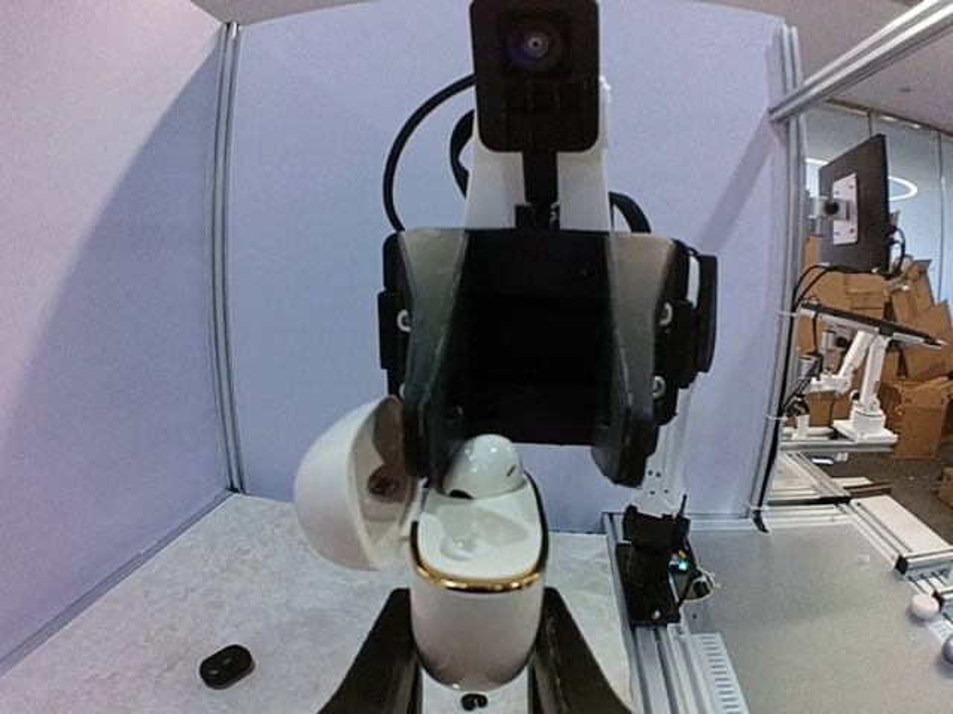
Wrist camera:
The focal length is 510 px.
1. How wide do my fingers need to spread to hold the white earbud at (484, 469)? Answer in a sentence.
I'd estimate 0.5 in.
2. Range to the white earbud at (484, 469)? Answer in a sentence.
The white earbud at (484, 469) sits about 3.5 in away.
